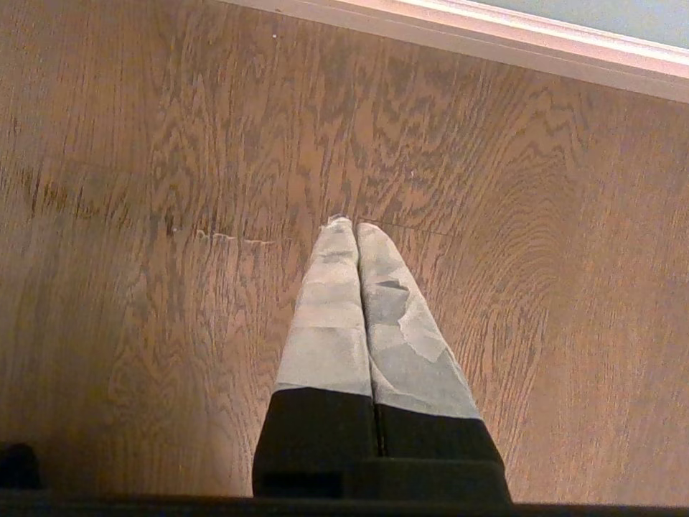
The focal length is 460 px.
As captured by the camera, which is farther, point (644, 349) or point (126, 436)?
point (644, 349)

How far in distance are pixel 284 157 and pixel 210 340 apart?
0.246 meters

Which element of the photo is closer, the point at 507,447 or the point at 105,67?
the point at 105,67

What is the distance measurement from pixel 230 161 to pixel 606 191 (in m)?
0.481

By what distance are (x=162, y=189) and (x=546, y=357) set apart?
1.760ft

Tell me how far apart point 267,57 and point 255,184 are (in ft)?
0.507

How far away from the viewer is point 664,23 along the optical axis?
47.8cm

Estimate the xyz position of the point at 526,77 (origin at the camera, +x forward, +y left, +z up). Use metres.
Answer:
(0.594, -0.227, 0.226)

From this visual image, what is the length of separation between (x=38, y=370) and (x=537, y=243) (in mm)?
652

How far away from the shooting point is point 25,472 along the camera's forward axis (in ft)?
1.726

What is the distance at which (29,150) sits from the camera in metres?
0.535

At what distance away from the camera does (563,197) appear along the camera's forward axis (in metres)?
0.610

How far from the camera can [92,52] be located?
0.537 meters

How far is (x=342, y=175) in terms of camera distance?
22.69 inches

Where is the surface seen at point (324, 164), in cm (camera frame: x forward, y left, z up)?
(57.3, 2.5, 11.6)

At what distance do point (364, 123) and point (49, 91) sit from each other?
386mm

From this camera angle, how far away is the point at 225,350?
0.572 m

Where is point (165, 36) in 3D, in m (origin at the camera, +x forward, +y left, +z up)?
(0.545, 0.217, 0.269)

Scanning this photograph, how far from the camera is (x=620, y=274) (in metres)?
0.627

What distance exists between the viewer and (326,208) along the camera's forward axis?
0.576m
